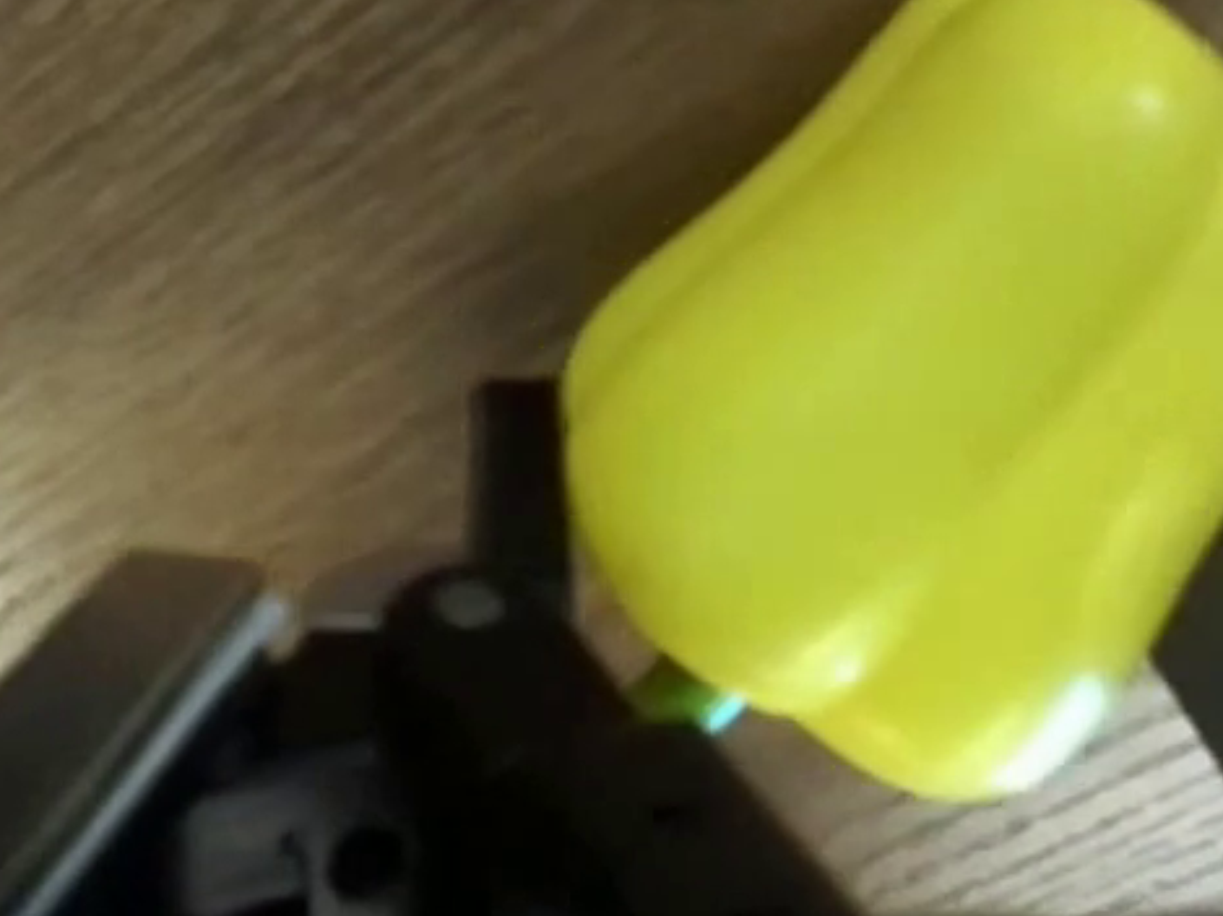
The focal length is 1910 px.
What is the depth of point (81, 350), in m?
0.178
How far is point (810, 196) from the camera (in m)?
0.146
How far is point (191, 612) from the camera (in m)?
0.117
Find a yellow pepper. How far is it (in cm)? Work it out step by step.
Location: (974, 378)
Edge pixels: (706, 210), (1198, 559)
Size in the image = sqrt((1198 - 706)**2 + (559 - 210)**2) = 603 px
Real size ~ 4.6 cm
Depth = focal length * real size / size in the image = 1910 * 4.6 / 603 = 14.6 cm
